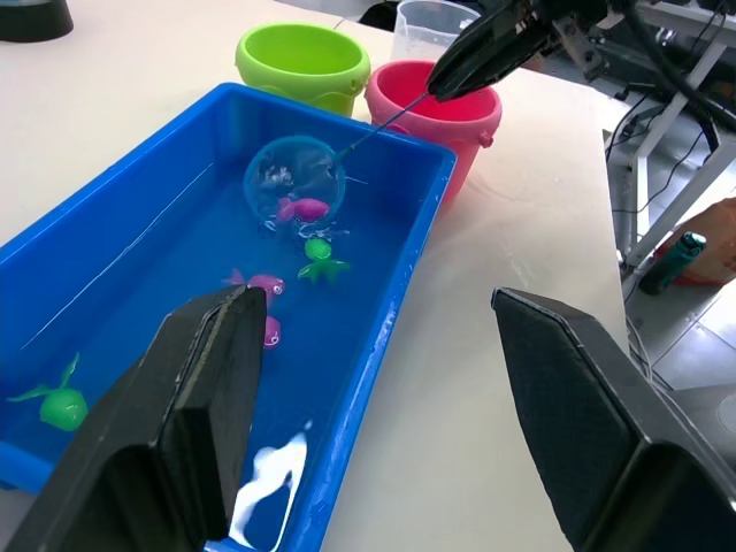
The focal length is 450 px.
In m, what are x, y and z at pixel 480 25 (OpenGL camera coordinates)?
(0.073, 0.161, -0.292)

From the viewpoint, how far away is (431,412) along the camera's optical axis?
284mm

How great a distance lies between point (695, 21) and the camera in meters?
1.01

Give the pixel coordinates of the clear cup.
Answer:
[431, 25]

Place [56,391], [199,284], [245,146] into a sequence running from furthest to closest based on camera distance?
1. [245,146]
2. [199,284]
3. [56,391]

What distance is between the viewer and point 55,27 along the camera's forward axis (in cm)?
56.3

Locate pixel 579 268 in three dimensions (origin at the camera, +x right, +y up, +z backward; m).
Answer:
(0.191, 0.004, -0.407)

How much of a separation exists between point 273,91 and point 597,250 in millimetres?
330

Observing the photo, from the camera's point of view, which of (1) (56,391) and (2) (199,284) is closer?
(1) (56,391)

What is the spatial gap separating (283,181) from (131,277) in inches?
5.05

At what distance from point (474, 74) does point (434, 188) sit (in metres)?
0.09

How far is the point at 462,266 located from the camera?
15.14 inches

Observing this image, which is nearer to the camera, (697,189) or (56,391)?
(56,391)

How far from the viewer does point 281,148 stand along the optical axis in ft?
1.14

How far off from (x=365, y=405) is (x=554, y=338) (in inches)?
5.63

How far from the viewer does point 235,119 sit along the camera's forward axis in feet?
1.24

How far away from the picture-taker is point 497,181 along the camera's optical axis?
486 mm

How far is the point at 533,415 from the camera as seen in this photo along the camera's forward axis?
81 mm
